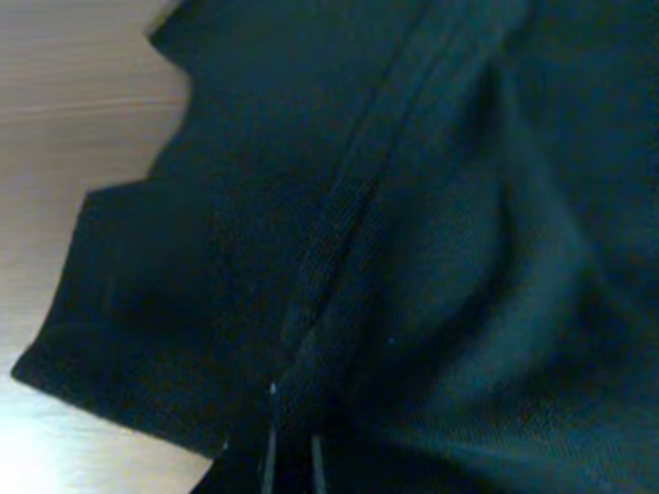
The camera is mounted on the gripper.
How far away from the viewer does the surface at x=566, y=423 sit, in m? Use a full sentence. The camera sees the surface at x=566, y=423 at a depth of 0.144 m.
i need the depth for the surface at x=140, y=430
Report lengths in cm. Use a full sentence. The surface at x=140, y=430 is at a depth of 13.9 cm.
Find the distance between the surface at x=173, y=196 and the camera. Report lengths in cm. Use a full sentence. The surface at x=173, y=196 sits 14.5 cm from the camera.
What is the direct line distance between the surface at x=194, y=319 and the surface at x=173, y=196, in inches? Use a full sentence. The estimated distance from the surface at x=173, y=196 to the surface at x=194, y=319 is 1.6 in.
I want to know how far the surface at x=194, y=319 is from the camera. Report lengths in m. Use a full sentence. Measured from the camera, the surface at x=194, y=319 is 0.143 m away.
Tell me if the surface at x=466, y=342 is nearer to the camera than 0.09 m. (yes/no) No.
